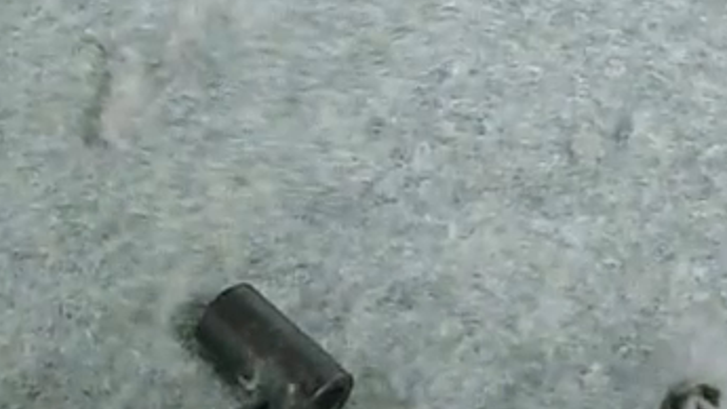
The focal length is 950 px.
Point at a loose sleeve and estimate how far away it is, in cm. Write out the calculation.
Pixel: (272, 359)
Edge pixels: (245, 390), (297, 330)
Size in the image = √((297 − 245)² + (390 − 330)²) = 79 px
Real size ≈ 1.7 cm
Distance = focal length × real size ÷ size in the image = 950 × 1.7 ÷ 79 = 20.4 cm
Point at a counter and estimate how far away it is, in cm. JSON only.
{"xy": [626, 76], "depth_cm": 28.0}
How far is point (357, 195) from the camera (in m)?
0.249
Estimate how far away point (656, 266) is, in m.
0.235
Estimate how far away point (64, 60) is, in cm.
28.1
